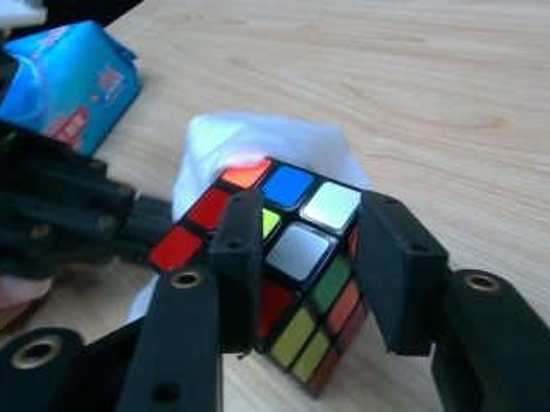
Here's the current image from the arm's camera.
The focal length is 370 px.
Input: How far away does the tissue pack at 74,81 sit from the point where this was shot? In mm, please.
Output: approx. 267 millimeters
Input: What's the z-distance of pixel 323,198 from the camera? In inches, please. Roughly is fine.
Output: approx. 4 inches
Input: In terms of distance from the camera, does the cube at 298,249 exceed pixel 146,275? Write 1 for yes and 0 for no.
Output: 0
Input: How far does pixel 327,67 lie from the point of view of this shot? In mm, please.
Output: approx. 264 millimeters
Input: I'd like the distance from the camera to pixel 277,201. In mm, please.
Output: approx. 108 millimeters
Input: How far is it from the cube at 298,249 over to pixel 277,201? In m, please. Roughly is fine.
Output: approx. 0.02 meters
